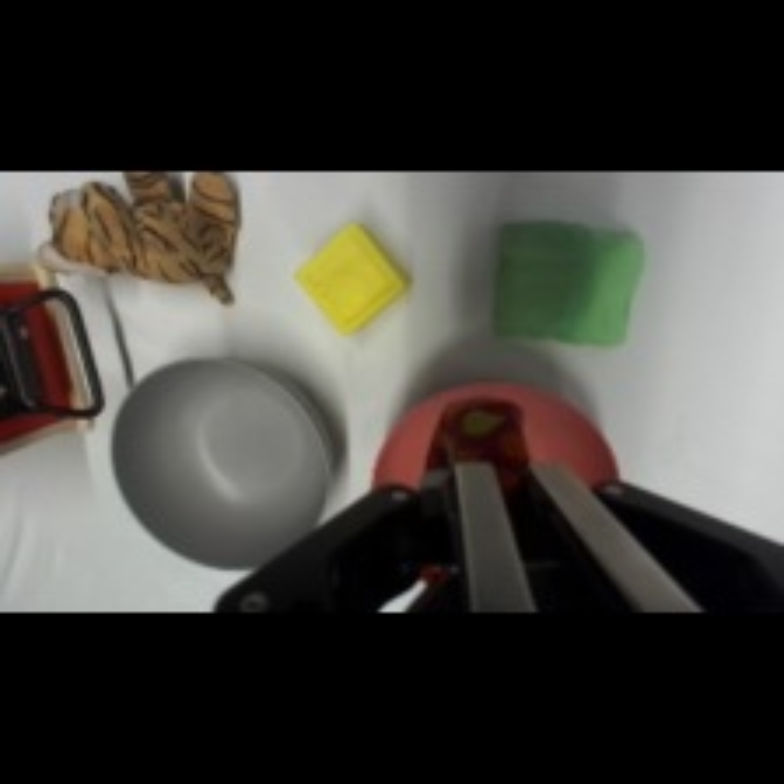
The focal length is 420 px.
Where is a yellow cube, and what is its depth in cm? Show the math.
Pixel: (351, 278)
Edge pixels: (318, 305), (384, 253)
Span in pixels = sqrt((384 - 318)**2 + (305 - 253)**2) = 84 px
Actual span ~ 5.6 cm
Distance from the camera = focal length * actual span / span in pixels = 420 * 5.6 / 84 = 28.0 cm
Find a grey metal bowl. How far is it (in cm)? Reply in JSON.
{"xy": [225, 467], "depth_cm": 38.3}
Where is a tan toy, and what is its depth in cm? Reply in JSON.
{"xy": [162, 239], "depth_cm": 26.3}
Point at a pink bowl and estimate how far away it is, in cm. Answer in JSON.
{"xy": [558, 432], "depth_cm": 31.6}
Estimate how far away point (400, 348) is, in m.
0.338
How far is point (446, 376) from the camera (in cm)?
33.9
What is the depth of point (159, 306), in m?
0.355
